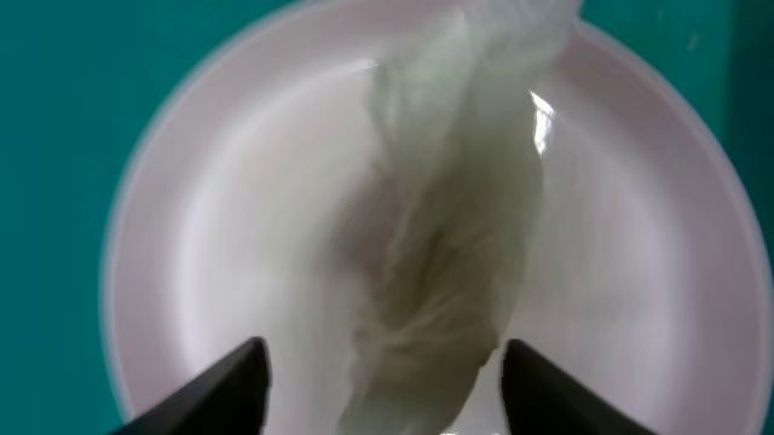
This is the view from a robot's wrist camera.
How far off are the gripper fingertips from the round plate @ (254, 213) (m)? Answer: Around 0.072 meters
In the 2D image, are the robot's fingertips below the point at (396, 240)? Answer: Yes
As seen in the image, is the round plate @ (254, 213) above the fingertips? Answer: Yes
